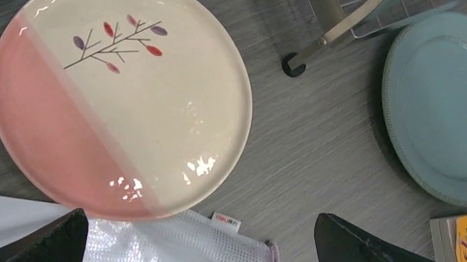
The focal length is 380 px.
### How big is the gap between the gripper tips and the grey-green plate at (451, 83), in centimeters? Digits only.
42.2

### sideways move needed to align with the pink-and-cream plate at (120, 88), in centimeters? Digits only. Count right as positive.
-7.3

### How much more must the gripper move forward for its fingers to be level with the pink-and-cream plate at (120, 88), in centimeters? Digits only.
17.8

